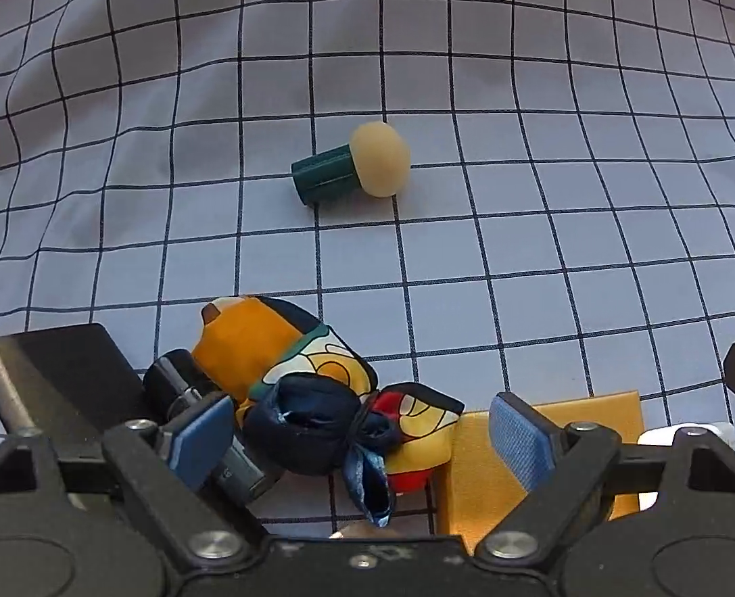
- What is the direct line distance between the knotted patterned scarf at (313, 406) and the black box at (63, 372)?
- 4.3 in
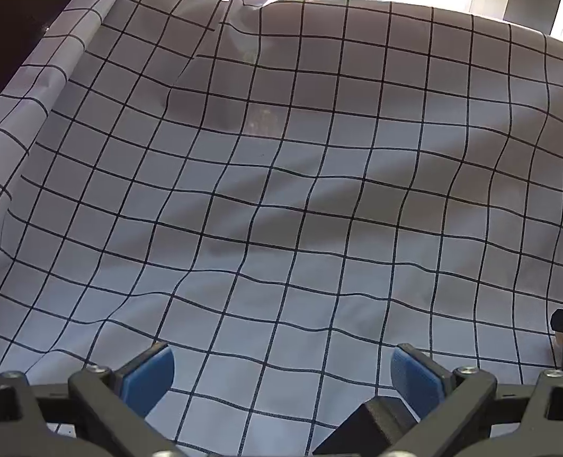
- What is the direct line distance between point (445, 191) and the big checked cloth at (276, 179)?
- 5.4 in
